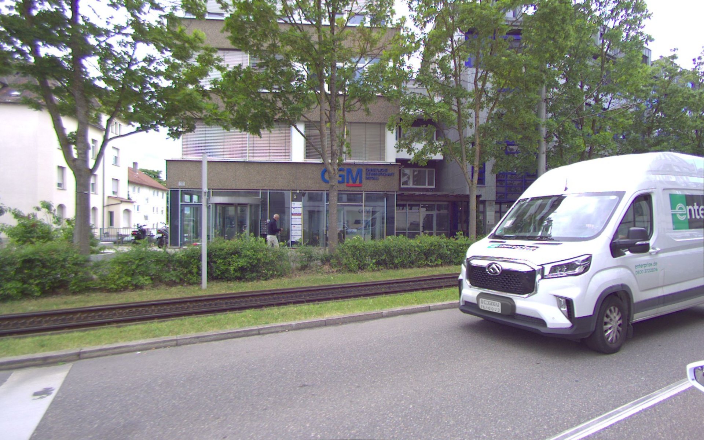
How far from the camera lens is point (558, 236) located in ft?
16.5

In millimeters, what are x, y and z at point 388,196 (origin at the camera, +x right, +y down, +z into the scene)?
(1699, -1280, 18257)

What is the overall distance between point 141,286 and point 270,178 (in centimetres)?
1019

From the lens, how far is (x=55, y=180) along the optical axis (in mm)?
32204

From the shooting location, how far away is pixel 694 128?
27.4 metres

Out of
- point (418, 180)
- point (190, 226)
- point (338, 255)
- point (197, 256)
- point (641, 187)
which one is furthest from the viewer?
point (418, 180)

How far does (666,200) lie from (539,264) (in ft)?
8.23

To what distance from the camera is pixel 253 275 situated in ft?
31.4

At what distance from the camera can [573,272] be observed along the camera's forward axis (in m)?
4.50

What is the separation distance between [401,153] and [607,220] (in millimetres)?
22637

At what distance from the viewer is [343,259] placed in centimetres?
1119

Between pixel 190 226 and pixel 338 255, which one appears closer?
pixel 338 255

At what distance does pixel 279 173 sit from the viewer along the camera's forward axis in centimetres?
1777

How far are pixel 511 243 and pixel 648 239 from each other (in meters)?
1.62

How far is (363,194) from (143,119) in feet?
35.7

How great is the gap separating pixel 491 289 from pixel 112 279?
7.91 meters

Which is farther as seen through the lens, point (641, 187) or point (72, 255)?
point (72, 255)

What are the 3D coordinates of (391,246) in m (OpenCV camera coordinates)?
(1.22, 0.76, 12.05)

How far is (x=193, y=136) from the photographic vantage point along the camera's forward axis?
57.9 feet

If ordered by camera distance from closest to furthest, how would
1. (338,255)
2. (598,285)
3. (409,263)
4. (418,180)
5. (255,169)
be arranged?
(598,285), (338,255), (409,263), (255,169), (418,180)

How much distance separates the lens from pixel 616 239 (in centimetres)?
473

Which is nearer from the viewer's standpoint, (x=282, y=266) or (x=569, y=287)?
(x=569, y=287)

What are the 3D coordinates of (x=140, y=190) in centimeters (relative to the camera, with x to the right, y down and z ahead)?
(-3401, -494, 5727)
